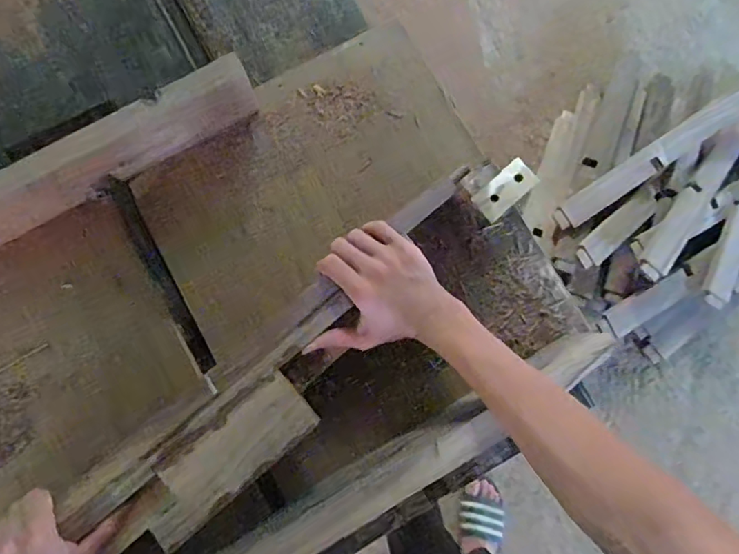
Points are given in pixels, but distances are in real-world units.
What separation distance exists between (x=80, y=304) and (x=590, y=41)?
1500 millimetres

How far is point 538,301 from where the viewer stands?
0.608 metres

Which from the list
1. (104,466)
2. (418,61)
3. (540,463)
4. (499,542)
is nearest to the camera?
(540,463)

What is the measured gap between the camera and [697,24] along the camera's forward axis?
1500mm

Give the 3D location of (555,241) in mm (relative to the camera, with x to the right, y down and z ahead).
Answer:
(482, -99, 1388)

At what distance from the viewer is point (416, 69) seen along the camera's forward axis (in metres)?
0.606

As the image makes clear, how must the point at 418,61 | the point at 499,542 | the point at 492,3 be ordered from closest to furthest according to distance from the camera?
1. the point at 418,61
2. the point at 499,542
3. the point at 492,3

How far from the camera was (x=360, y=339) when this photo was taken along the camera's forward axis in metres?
0.526

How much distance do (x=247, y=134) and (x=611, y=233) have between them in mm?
1197

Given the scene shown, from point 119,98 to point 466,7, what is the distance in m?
1.169

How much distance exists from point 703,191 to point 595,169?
1.027 ft

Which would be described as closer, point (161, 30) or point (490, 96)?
point (161, 30)

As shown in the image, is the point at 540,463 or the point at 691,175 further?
the point at 691,175

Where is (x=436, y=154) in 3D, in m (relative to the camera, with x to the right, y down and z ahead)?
(0.076, -0.143, 0.598)

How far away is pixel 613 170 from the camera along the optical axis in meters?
1.394

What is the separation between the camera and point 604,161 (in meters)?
1.400

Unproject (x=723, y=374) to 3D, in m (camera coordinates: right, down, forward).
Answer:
(0.969, 0.258, 1.508)

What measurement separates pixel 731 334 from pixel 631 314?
297 millimetres

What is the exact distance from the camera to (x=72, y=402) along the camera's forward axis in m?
0.565

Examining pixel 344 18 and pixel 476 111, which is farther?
pixel 476 111

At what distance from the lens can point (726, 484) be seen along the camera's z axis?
1.562 metres

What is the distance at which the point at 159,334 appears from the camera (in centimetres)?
57.7

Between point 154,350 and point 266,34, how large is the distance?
399mm
